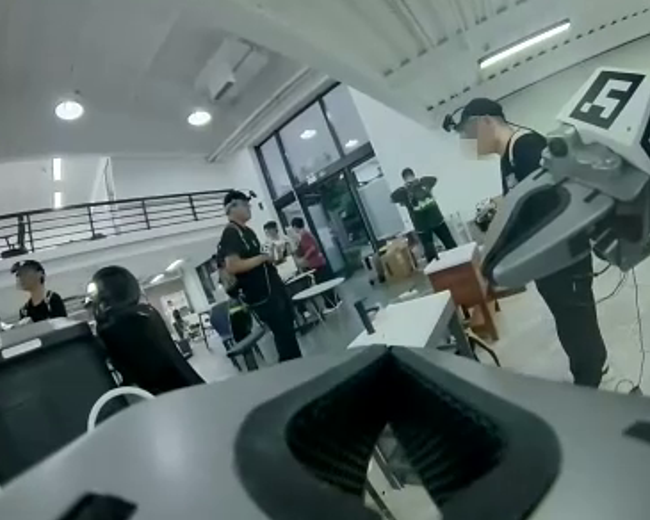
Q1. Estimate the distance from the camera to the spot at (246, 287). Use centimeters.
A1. 233 cm

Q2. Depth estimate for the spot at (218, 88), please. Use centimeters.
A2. 455 cm

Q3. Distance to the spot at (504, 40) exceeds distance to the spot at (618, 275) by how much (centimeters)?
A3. 53 cm

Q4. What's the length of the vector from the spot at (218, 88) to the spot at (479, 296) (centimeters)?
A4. 558 cm

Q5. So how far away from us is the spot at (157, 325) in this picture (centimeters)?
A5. 93 cm

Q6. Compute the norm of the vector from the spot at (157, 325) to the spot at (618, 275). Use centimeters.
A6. 317 cm

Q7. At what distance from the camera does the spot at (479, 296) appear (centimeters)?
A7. 191 cm

